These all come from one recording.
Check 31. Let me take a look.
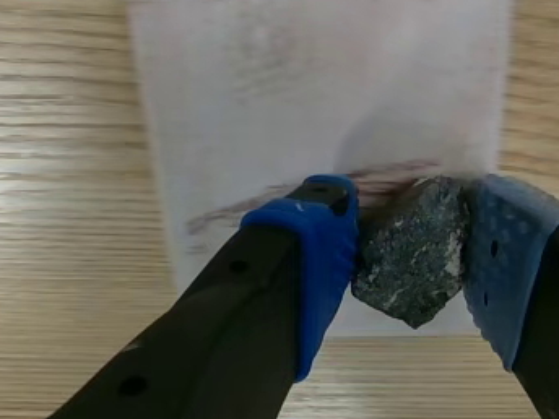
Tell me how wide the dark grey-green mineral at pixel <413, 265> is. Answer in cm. 2.0 centimeters
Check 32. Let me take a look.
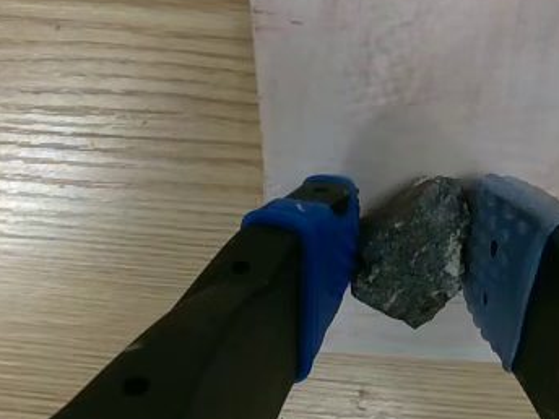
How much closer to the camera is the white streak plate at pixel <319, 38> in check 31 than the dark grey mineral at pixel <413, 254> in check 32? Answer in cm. 2.6 centimeters
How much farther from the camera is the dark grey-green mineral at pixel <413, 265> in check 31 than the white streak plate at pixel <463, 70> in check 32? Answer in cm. 2.5 centimeters
